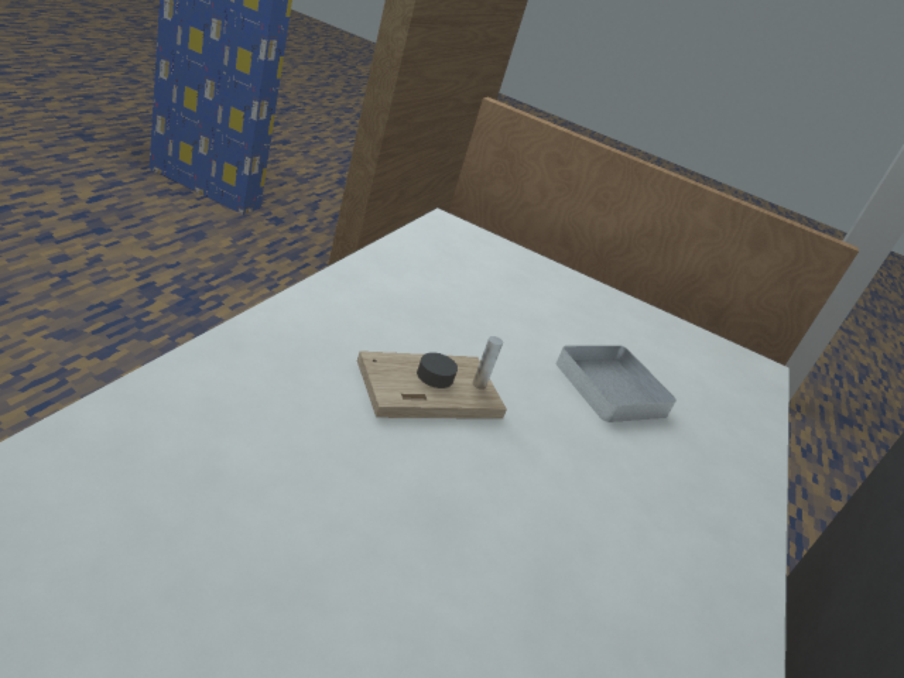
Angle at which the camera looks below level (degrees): 31°
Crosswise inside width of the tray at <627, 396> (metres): 0.09 m
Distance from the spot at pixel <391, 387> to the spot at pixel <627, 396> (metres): 0.27 m
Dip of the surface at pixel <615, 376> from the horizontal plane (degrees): 0°
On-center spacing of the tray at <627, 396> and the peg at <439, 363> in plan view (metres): 0.21 m
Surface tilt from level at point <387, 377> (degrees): 0°
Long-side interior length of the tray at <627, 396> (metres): 0.10 m
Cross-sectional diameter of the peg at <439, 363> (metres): 0.04 m
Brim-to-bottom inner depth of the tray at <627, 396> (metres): 0.02 m
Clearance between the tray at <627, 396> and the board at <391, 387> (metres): 0.10 m
